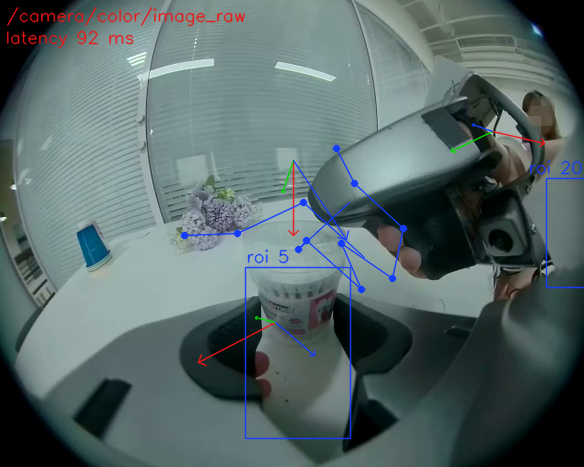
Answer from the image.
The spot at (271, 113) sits 413 millimeters from the camera.
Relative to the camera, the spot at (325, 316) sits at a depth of 86 millimeters.
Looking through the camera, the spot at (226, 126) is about 377 millimeters away.
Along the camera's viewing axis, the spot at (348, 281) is 144 millimeters out.
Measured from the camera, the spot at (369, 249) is 195 millimeters away.
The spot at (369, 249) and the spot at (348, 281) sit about 80 millimeters from each other.
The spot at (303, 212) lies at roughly 368 millimeters from the camera.
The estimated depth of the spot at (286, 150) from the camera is 489 millimeters.
